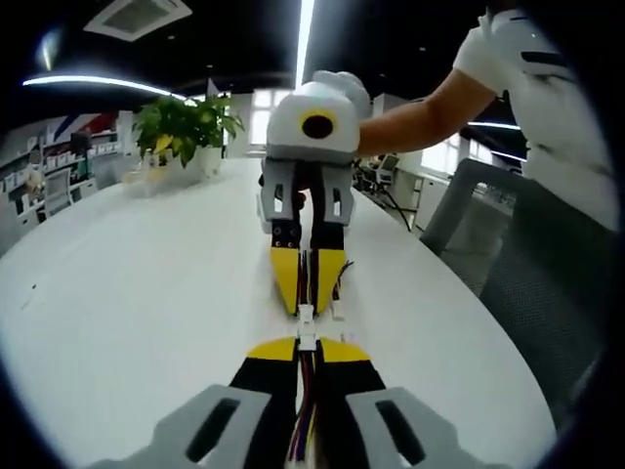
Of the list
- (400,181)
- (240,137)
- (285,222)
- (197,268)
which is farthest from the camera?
(240,137)

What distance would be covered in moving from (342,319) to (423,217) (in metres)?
2.904

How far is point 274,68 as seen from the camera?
3304 mm

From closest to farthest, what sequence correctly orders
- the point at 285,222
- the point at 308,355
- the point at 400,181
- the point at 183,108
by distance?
1. the point at 308,355
2. the point at 285,222
3. the point at 183,108
4. the point at 400,181

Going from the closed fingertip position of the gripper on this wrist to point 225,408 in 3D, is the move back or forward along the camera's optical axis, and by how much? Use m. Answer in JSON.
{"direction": "back", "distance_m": 0.079}

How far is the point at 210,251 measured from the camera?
22.4 cm

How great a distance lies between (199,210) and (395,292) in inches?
13.91

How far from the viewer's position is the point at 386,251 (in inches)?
10.32

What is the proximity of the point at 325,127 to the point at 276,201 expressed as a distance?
0.240 feet

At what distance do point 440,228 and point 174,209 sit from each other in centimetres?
49.3

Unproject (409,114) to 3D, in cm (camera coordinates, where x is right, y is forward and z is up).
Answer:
(16.1, 25.5, 20.7)

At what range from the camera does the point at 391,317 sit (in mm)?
156

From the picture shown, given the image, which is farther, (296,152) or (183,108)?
(183,108)

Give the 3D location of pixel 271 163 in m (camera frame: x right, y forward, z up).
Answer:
(-0.034, 0.173, 0.071)

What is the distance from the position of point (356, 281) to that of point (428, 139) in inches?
10.69

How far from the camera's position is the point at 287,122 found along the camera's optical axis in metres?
0.137

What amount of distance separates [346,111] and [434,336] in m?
0.194

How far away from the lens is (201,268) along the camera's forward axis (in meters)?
0.193

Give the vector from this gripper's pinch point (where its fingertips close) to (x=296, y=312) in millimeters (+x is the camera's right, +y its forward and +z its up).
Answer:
(-7, 23, -1)

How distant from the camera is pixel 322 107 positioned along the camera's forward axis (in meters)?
0.130

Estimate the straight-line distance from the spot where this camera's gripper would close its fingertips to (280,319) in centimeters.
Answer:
3.1

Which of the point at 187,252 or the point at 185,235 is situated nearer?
the point at 187,252

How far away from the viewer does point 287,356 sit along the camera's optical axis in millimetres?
89

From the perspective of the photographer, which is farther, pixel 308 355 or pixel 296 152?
pixel 296 152

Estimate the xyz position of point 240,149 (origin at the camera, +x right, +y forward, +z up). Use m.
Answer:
(-1.889, 4.990, 2.572)

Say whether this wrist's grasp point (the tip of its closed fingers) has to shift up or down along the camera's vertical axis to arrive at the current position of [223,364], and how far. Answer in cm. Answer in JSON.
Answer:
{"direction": "down", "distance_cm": 2.6}

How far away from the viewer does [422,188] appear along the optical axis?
2554 mm
